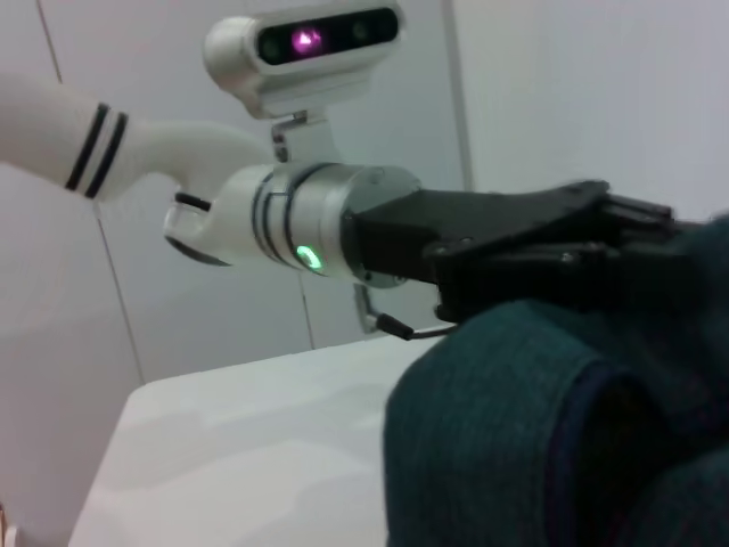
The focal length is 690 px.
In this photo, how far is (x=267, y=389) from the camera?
69.1cm

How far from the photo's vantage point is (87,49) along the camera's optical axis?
1.184 m

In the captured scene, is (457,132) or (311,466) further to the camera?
(457,132)

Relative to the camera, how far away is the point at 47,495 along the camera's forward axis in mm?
1580

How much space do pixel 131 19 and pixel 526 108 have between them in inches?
26.91

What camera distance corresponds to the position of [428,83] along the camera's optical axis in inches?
49.46

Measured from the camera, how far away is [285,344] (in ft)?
4.928

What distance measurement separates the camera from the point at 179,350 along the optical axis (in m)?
1.494

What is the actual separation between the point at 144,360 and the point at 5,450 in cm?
38.2

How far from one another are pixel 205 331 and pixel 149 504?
0.978 m

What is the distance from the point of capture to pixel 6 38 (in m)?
1.164

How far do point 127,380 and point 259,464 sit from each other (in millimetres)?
1051

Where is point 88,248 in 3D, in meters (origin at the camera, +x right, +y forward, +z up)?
(-0.574, 1.405, 0.054)

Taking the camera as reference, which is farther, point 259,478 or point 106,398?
point 106,398

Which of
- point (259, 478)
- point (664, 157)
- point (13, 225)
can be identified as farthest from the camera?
point (13, 225)

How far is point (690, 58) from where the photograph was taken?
2.038ft

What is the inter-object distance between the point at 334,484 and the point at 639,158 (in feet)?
1.544

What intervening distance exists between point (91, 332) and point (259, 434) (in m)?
0.992

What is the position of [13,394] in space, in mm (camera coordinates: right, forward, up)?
(-771, 1494, -256)

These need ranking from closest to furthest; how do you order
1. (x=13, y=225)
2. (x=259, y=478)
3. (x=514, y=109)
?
(x=259, y=478), (x=514, y=109), (x=13, y=225)

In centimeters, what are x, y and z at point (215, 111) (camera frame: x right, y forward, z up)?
(-27.9, 123.3, 29.3)

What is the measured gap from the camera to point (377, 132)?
1.273 metres
